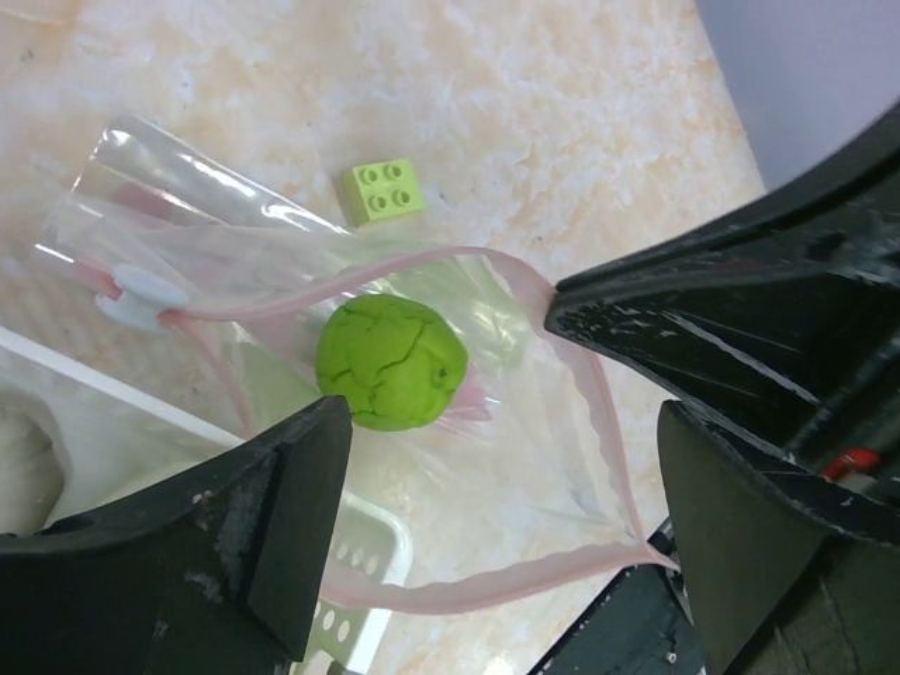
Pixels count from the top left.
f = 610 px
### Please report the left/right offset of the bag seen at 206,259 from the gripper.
left: 152 mm

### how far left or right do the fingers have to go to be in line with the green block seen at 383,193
left: 69 mm

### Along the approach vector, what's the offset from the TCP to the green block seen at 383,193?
roughly 214 mm

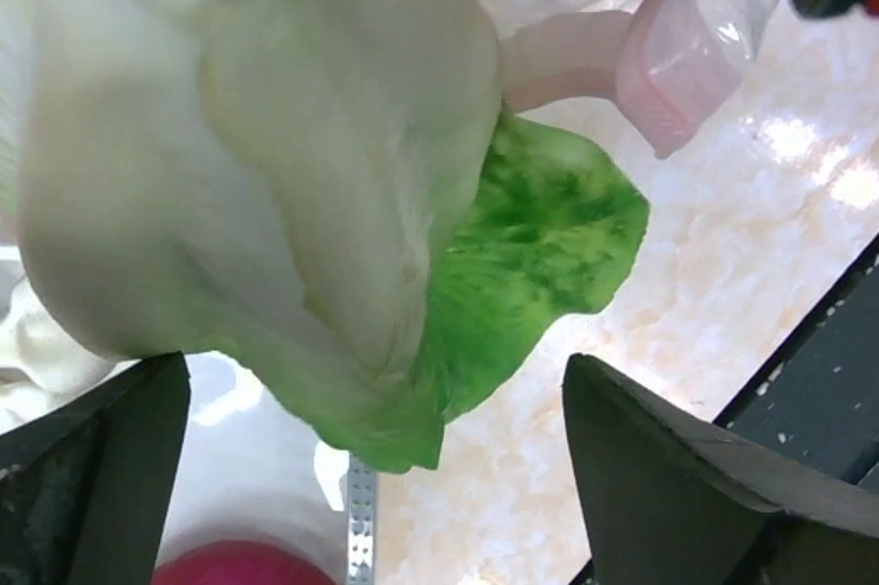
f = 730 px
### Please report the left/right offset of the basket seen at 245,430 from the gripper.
left: 63 mm

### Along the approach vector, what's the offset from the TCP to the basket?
roughly 99 mm

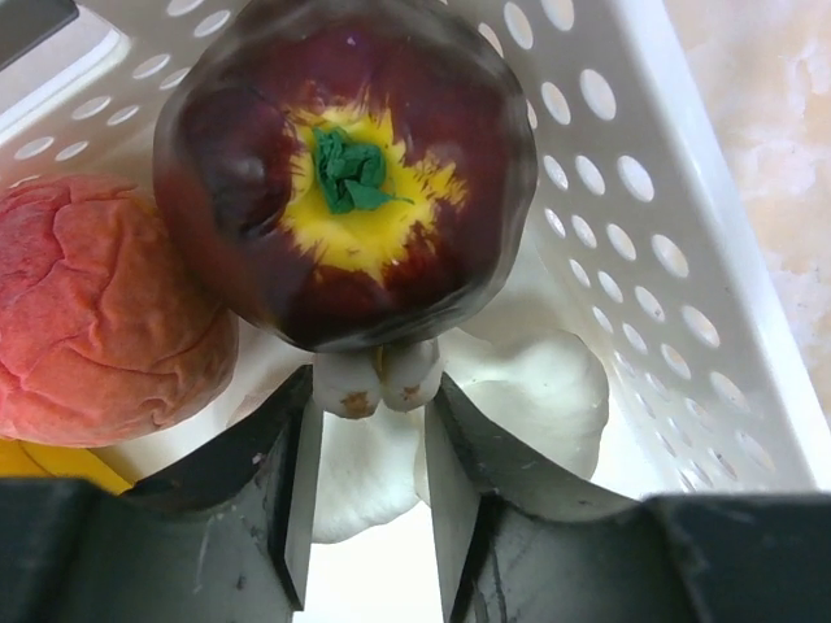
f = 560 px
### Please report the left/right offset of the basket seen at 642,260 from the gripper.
right: 48 mm

